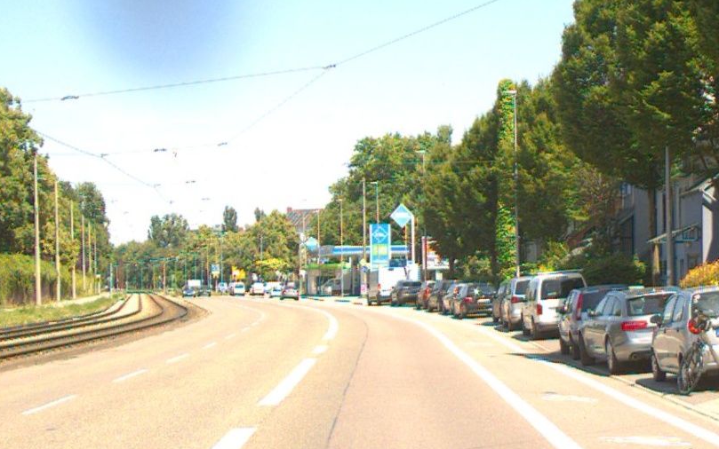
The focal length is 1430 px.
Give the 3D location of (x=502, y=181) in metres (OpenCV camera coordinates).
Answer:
(6.92, -1.97, 69.36)

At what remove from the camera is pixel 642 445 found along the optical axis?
13.9 m

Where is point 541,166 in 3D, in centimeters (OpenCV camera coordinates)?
(861, -261, 6751)

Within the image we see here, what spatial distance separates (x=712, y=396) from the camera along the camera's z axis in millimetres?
20198

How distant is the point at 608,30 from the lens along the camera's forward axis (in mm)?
48799

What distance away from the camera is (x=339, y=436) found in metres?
14.1

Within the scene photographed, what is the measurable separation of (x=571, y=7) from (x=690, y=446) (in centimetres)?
3773

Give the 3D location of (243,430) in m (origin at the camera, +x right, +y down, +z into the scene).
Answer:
(-1.18, 2.01, 14.63)

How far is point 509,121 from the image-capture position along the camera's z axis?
3077 inches

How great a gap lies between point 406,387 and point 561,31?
103 ft

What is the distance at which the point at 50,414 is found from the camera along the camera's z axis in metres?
17.9

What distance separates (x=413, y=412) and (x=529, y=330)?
91.0 feet

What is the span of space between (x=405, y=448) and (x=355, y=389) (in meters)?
7.16

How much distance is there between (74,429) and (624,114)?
2774 centimetres

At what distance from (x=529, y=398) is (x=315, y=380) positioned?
3743mm

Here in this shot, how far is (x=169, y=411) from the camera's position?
689 inches

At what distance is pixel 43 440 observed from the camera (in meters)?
14.5

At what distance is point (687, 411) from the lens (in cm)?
1844
